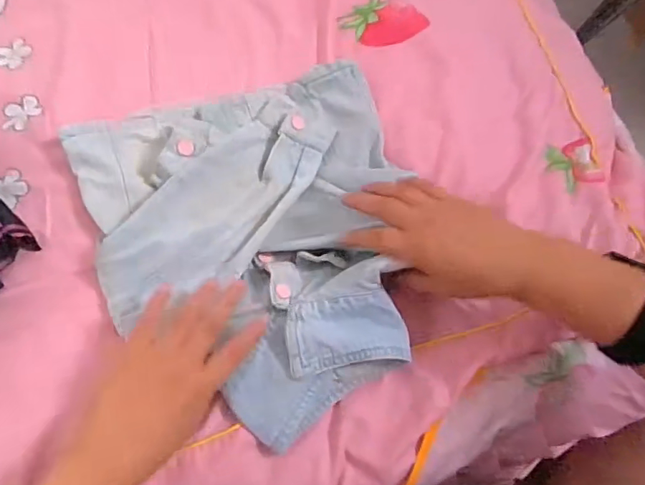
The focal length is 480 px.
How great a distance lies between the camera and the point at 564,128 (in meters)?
0.526

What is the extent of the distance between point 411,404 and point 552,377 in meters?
0.126

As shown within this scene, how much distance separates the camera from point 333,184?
494 millimetres

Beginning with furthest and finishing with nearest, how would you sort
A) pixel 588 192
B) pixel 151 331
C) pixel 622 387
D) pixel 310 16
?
pixel 310 16 → pixel 588 192 → pixel 622 387 → pixel 151 331

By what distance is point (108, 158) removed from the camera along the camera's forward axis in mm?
475

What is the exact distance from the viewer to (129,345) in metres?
0.388

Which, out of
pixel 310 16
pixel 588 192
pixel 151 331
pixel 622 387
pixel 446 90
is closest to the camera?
pixel 151 331

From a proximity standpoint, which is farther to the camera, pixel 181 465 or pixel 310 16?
pixel 310 16

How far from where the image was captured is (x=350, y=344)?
0.399m

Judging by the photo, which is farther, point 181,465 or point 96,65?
point 96,65

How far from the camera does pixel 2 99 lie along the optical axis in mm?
531

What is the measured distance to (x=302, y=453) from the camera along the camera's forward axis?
411 mm

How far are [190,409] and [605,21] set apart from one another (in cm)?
130.1

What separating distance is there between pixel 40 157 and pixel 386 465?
45.3cm

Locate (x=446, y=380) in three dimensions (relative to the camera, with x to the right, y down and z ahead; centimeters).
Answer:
(10.6, 11.8, 41.4)

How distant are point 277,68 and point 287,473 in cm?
43.6

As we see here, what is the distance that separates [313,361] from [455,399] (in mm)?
125

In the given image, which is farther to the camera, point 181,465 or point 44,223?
point 44,223

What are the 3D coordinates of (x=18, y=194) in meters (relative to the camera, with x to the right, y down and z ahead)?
(-0.303, -0.048, 0.482)

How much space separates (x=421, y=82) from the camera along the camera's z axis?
53.5cm

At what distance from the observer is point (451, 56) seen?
542 mm

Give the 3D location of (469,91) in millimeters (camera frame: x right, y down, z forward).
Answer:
(160, -165, 528)

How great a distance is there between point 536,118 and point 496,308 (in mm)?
222
